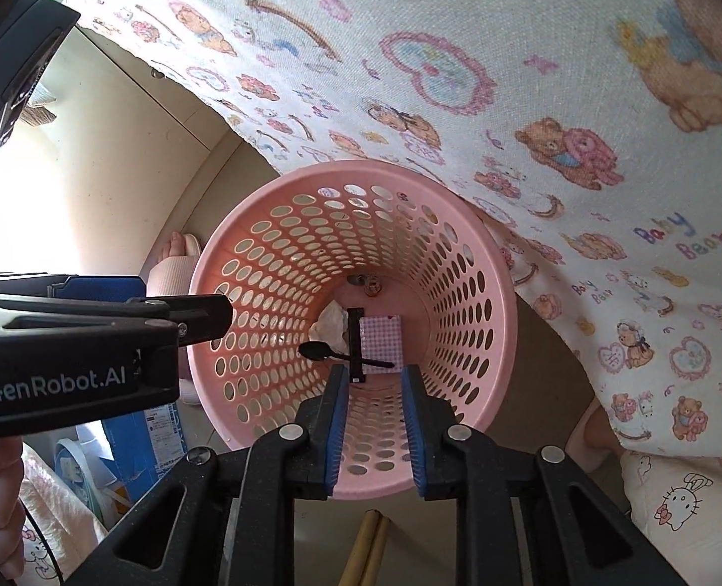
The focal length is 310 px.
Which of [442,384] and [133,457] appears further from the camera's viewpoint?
[133,457]

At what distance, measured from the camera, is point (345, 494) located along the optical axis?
181 millimetres

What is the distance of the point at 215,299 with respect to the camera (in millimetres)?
122

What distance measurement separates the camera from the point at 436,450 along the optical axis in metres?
0.072

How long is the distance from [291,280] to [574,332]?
0.290 metres

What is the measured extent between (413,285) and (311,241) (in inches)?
6.15

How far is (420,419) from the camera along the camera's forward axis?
8.5cm

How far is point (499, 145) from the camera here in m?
0.090

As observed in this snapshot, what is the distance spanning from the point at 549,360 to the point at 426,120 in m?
0.387

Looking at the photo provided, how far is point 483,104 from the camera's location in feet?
0.235

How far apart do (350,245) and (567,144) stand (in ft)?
0.945

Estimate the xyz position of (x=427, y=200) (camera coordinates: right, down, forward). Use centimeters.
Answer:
(4.8, -6.7, 21.3)

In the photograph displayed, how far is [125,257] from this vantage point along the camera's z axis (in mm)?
386

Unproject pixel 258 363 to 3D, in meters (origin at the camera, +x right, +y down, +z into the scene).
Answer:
(-0.102, 0.070, 0.290)

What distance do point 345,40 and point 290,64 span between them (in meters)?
0.043

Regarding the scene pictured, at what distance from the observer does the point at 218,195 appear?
0.478 metres

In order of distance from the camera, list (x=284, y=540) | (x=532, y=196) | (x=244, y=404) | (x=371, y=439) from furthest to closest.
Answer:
(x=371, y=439)
(x=244, y=404)
(x=532, y=196)
(x=284, y=540)

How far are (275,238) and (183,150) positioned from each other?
27.9 centimetres

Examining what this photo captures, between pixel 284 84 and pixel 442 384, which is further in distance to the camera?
pixel 442 384

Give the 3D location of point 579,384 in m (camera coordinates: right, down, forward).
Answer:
(0.316, 0.133, 0.351)

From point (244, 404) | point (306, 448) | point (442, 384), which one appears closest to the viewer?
point (306, 448)

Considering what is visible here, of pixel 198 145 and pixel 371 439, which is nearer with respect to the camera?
pixel 371 439

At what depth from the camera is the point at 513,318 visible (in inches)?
7.16
